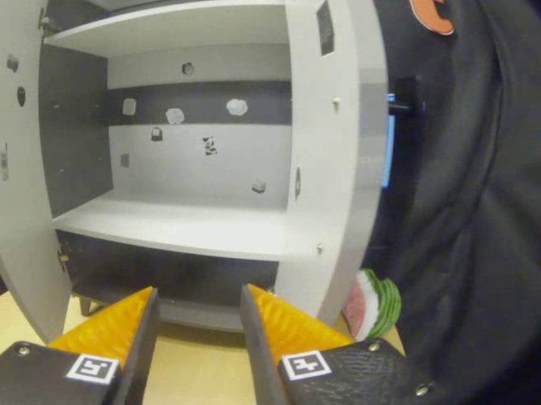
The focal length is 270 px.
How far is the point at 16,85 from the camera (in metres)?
0.218

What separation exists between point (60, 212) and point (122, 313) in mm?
479

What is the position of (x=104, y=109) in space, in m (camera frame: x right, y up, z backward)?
(-0.379, 0.248, -0.496)

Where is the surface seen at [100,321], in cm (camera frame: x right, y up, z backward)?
(-7.0, -6.4, -9.0)

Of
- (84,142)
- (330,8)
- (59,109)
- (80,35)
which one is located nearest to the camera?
(330,8)

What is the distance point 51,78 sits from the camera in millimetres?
310

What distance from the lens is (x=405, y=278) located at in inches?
30.16

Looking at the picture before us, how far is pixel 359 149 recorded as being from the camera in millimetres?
99

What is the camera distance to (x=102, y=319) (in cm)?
9.3

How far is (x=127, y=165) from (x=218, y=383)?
24.84 inches

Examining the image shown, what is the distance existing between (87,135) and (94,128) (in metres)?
0.029

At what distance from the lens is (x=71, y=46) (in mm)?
315

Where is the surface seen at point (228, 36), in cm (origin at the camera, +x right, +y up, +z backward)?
(-5.9, 35.6, -41.2)

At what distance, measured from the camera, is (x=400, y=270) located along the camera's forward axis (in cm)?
75.1

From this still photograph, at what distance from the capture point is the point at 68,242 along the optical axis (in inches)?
17.00

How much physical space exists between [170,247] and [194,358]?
1.135 feet

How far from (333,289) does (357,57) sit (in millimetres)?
116

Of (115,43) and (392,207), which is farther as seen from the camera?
(392,207)

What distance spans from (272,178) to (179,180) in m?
0.220

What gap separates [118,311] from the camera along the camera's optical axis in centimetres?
10.3

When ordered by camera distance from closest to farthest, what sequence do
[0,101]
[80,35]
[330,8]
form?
1. [330,8]
2. [0,101]
3. [80,35]

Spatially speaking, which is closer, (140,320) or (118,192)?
(140,320)

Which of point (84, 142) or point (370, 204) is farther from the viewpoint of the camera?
point (84, 142)
